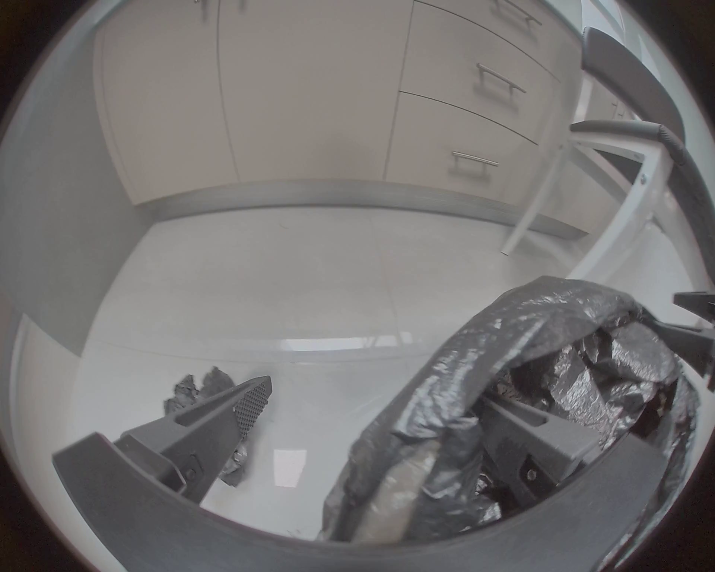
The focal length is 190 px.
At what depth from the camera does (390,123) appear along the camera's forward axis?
0.35m

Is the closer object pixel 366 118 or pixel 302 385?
pixel 302 385

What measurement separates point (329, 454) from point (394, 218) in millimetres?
579

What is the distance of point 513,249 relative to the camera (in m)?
0.55

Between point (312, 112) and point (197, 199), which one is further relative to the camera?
point (197, 199)

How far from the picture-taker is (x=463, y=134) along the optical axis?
36.2 centimetres

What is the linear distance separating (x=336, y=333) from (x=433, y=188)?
1.547ft

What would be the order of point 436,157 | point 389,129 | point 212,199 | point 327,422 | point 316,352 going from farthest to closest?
point 212,199
point 436,157
point 389,129
point 316,352
point 327,422

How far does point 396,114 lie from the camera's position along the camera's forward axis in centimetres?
33.2

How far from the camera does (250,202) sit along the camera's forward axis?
1.711 feet

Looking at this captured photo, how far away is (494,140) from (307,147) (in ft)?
1.58

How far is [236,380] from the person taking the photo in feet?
0.84

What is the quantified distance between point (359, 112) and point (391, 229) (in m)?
0.31

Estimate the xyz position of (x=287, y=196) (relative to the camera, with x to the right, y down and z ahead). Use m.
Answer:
(-0.208, -0.271, 0.527)

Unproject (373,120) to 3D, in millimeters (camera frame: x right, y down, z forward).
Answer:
(36, -365, 343)

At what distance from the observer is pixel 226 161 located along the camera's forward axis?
0.36 meters

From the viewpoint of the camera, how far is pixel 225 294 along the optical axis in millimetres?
343

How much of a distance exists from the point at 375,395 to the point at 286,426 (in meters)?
0.14

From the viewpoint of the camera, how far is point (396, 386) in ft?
0.91

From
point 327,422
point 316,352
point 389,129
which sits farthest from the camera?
point 389,129

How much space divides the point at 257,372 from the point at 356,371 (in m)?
0.16

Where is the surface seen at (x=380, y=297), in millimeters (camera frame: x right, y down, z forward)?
(47, 22, 378)

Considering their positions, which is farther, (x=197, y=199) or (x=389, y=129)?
(x=197, y=199)
